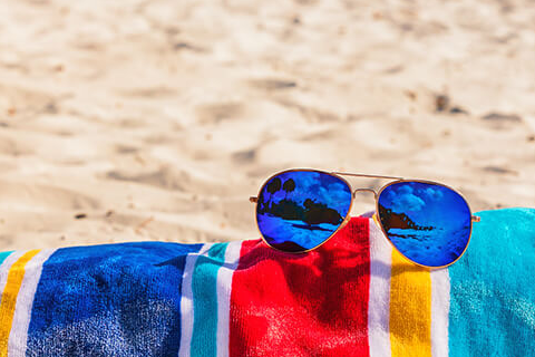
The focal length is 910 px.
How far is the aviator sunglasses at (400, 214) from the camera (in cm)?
113.2
